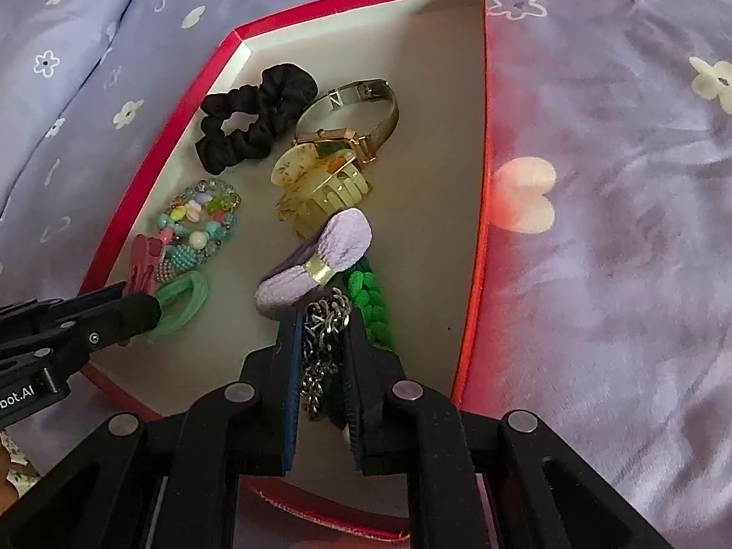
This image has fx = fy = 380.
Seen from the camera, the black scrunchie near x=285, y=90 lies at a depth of 21.7 centimetres.
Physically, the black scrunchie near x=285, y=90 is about 8.4 centimetres in length.
